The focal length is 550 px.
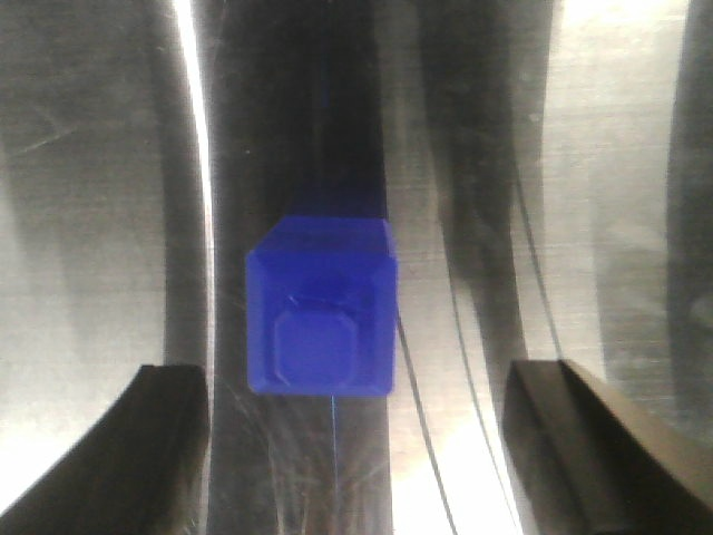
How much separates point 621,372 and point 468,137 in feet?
0.398

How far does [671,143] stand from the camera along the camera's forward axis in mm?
223

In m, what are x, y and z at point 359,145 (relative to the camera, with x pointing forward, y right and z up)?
(0.227, 0.002, 0.042)

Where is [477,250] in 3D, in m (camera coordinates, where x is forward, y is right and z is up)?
(0.234, 0.052, -0.001)

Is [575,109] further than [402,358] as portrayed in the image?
No

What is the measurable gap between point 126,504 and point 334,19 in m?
0.191

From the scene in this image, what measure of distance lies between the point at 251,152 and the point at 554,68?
0.414 feet

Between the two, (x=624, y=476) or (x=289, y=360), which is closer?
(x=624, y=476)

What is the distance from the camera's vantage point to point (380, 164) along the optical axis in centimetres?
22.9

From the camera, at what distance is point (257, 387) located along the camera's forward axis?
0.523 ft

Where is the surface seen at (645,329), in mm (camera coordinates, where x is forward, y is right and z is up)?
(236, 123, -35)

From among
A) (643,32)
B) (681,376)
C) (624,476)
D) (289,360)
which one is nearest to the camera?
(624,476)

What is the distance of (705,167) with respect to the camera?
223 mm

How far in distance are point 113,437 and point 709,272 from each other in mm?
234

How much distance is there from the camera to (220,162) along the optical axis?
23.0 centimetres

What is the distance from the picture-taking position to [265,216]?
0.766 feet

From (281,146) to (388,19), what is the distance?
2.58 inches

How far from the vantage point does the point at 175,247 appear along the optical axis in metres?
0.237

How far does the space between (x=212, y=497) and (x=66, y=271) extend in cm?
12.2

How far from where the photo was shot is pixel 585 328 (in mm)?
238

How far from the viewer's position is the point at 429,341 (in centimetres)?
24.2

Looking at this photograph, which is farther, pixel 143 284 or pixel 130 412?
pixel 143 284

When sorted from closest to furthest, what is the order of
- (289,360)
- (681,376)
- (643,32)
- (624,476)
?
1. (624,476)
2. (289,360)
3. (643,32)
4. (681,376)
